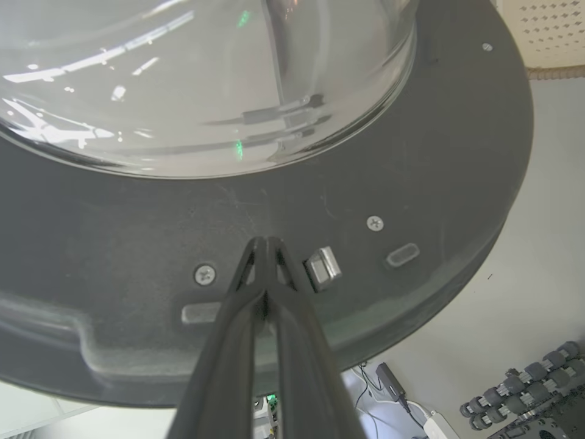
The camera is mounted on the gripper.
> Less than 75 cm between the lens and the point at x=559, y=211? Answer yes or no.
Yes.
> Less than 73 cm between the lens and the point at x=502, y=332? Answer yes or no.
Yes.
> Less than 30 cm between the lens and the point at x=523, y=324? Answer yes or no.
No.
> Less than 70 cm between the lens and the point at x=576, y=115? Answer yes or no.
Yes.
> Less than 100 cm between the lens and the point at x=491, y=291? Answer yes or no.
Yes.
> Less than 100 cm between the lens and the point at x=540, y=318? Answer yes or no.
Yes.
